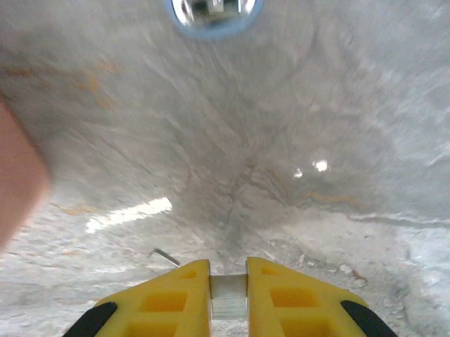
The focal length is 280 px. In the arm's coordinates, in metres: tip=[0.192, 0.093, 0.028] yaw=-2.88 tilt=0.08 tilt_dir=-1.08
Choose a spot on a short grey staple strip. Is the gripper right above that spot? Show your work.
Short grey staple strip: at (228, 298)
Going straight down, the gripper lands at: (229, 270)
Gap right in the picture: about 0.000 m
Gap up in the picture: about -0.008 m
Picture right, in the arm's axes = (cos(yaw), sin(yaw)) = (cos(-2.88), sin(-2.88)) = (-0.966, -0.259)
Picture up, in the arm's axes = (-sin(yaw), cos(yaw)) = (0.259, -0.966)
Move = gap right * picture right + gap up * picture up = 0.000 * (-0.966, -0.259) + (-0.008) * (0.259, -0.966) = (-0.002, 0.008) m
Goal = tip + move = (0.192, 0.093) + (-0.002, 0.008) = (0.190, 0.101) m
Length of the move = sqrt((-0.002)^2 + 0.008^2) = 0.008 m
Lined up (within 0.02 m)? 0.008 < 0.02, so yes
